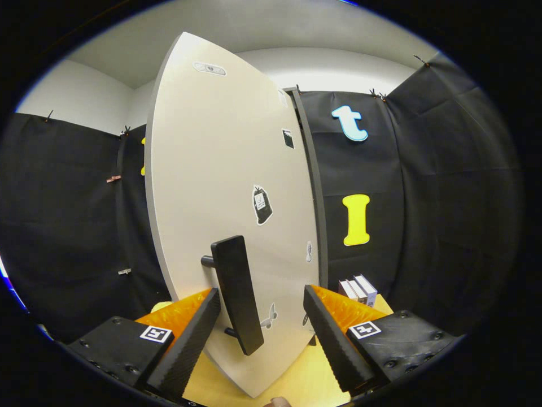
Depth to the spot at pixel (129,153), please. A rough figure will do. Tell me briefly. The spot at pixel (129,153) appears at a camera distance of 93 cm.
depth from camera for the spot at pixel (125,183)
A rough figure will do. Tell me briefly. The range from the camera to the spot at pixel (125,183) is 90 cm.
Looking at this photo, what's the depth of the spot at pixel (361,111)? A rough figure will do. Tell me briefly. From the viewpoint of this photo, the spot at pixel (361,111) is 90 cm away.
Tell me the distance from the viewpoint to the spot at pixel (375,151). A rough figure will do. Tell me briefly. Relative to the camera, the spot at pixel (375,151) sits at a depth of 89 cm.
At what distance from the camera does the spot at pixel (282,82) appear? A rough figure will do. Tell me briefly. The range from the camera to the spot at pixel (282,82) is 101 cm.
